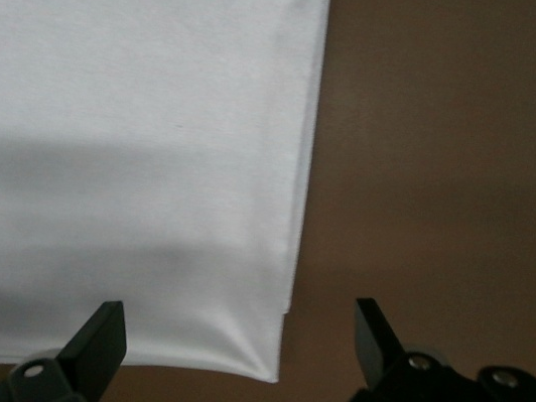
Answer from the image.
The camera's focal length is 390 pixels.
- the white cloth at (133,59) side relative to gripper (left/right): Left
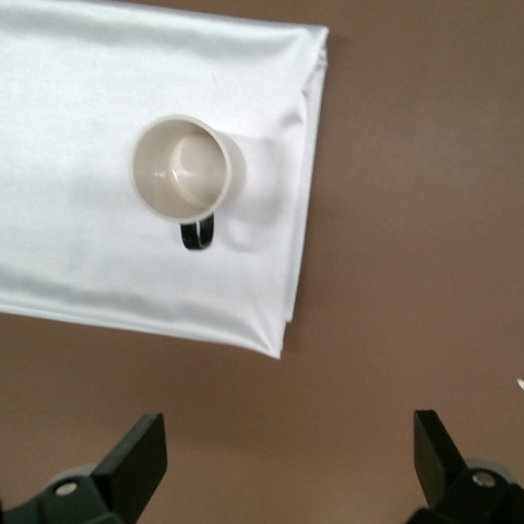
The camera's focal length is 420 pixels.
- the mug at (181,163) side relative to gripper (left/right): Left
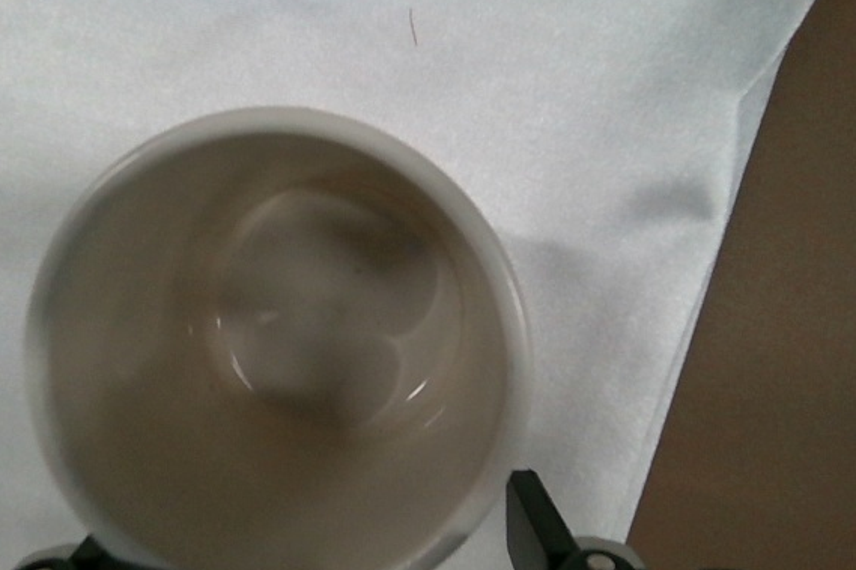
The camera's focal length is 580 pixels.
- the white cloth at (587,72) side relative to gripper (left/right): Right
